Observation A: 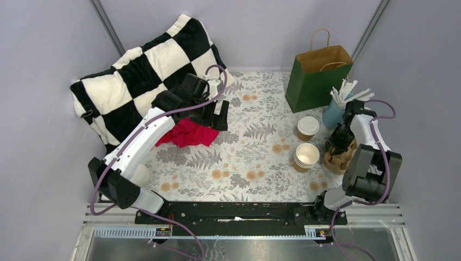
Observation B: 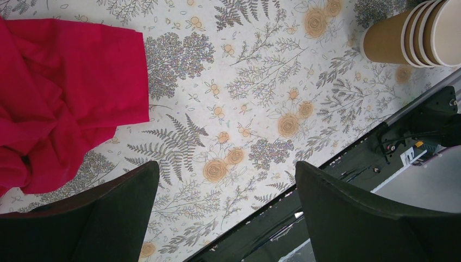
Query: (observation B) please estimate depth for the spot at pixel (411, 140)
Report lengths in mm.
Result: Roughly 488 millimetres.
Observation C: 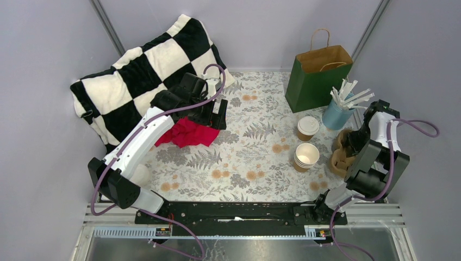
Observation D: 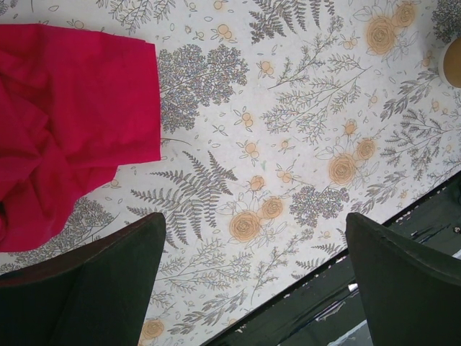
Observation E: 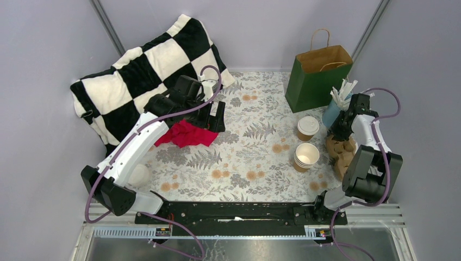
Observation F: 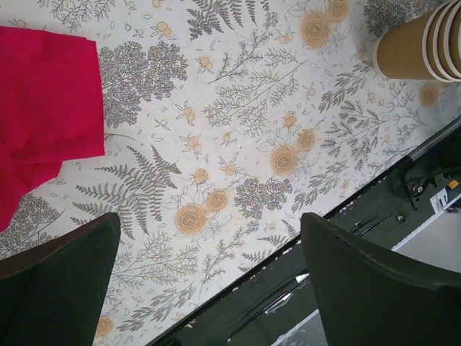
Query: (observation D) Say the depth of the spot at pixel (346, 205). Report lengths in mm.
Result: Approximately 410 millimetres.
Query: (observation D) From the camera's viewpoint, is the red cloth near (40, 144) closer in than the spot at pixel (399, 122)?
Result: yes
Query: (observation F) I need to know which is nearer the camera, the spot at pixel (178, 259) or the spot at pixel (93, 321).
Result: Pretty sure it's the spot at pixel (93, 321).
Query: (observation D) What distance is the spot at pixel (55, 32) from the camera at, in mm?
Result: That's 298 millimetres.
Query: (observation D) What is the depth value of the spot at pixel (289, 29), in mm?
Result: Somewhere near 346 millimetres.
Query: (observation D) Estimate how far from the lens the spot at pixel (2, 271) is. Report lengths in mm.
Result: 352 millimetres or so.
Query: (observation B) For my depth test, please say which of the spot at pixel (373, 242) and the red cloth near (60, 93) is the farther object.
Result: The red cloth near (60, 93), it's more distant.
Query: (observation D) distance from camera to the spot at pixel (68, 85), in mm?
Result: Maybe 306 millimetres.
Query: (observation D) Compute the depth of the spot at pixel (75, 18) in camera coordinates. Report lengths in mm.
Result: I'd estimate 311 millimetres.
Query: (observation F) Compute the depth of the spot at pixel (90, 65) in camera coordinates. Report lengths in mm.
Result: It's about 312 millimetres away.
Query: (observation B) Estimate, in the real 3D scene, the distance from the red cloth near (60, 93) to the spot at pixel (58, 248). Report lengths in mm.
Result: Roughly 286 millimetres in a straight line.
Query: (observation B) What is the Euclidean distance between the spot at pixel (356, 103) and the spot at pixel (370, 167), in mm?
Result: About 143 millimetres apart.
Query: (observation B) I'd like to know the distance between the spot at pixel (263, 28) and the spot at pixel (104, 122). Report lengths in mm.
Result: The distance is about 267 millimetres.
